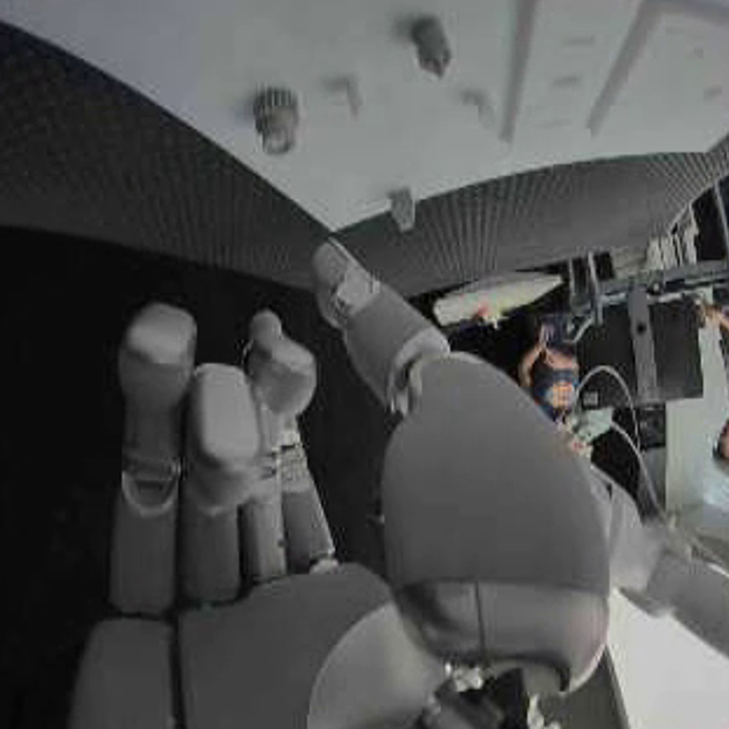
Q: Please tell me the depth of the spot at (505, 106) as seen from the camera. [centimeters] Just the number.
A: 15.6
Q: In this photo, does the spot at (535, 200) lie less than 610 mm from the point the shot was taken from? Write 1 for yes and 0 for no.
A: 1
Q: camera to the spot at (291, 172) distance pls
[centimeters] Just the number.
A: 19.0
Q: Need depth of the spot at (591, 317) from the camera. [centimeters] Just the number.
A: 101.7
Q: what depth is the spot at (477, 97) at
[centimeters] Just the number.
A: 15.0
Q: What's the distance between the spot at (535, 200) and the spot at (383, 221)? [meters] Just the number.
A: 0.167
